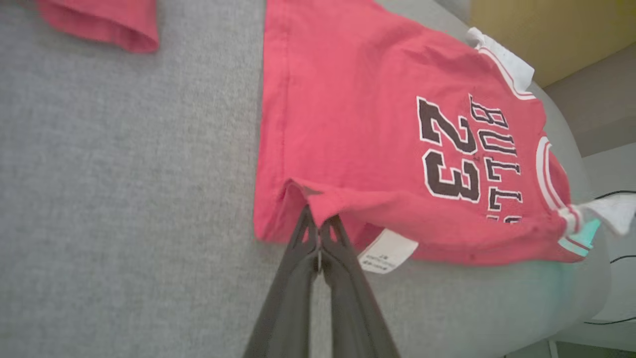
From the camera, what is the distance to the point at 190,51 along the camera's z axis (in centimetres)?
13.8

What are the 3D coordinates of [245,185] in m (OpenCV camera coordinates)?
(-0.041, -0.003, 0.138)

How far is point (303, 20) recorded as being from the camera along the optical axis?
0.173m

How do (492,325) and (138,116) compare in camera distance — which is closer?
(138,116)

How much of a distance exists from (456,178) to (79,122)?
0.264 meters

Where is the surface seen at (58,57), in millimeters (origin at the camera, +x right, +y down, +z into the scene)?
(-126, -64, 109)

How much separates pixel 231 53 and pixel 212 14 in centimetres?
3.0

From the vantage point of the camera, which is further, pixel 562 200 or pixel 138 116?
pixel 562 200

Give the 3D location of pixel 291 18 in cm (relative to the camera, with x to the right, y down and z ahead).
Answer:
(-1.9, -12.2, 17.0)

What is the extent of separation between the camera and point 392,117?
19.8cm

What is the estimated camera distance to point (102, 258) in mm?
105

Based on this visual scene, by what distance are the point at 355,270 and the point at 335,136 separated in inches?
4.29

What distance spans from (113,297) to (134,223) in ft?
0.110

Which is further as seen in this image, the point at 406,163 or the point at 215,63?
the point at 406,163

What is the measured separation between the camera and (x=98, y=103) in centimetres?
11.3

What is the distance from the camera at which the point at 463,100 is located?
0.252 m

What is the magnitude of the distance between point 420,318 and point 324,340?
3.36 inches

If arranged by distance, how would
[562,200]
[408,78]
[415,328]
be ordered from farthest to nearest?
[562,200], [408,78], [415,328]

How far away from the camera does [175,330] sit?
114 millimetres

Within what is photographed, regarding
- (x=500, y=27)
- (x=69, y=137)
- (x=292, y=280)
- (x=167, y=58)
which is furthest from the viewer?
(x=500, y=27)

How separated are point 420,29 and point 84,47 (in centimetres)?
27.7

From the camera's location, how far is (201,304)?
120mm

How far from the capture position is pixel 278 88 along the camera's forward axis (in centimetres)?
15.2
